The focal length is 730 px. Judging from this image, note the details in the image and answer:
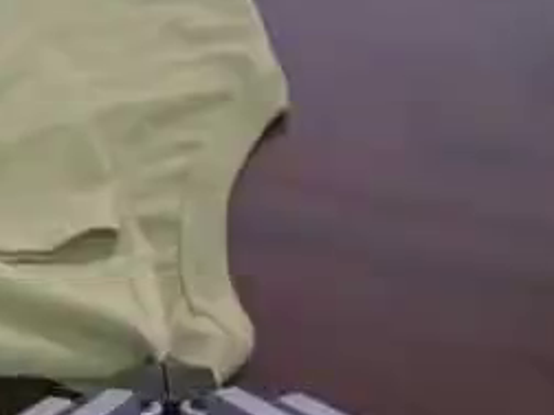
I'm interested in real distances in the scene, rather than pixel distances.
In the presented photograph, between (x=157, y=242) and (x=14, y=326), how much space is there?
0.237 feet

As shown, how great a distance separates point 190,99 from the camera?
365mm

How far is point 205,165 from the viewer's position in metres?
0.342

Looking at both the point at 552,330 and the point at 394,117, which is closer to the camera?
the point at 552,330

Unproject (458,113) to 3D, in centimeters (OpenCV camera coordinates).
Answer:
(8.6, -4.6, 38.0)

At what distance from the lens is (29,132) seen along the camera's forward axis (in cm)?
34.1

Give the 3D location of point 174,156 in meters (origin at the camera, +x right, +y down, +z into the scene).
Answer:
(-0.049, -0.024, 0.342)

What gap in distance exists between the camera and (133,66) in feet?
1.231

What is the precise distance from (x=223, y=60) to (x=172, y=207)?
0.102m

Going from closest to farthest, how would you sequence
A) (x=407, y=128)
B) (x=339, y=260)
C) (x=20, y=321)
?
(x=20, y=321) → (x=339, y=260) → (x=407, y=128)

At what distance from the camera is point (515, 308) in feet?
1.021

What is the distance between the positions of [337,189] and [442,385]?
98 mm

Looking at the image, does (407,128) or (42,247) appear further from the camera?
(407,128)

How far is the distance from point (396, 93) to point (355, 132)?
37mm

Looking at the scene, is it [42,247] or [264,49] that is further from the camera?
[264,49]

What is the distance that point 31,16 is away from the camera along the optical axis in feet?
1.312

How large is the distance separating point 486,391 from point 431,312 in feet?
0.117

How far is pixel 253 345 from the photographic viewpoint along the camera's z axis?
11.29 inches

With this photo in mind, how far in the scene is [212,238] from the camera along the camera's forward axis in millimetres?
315

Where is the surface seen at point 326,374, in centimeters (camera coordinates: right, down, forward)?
(1.7, 6.3, 28.3)

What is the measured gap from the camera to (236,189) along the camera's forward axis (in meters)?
0.336

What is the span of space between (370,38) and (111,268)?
0.202 meters

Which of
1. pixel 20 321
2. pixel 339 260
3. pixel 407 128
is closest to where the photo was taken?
pixel 20 321
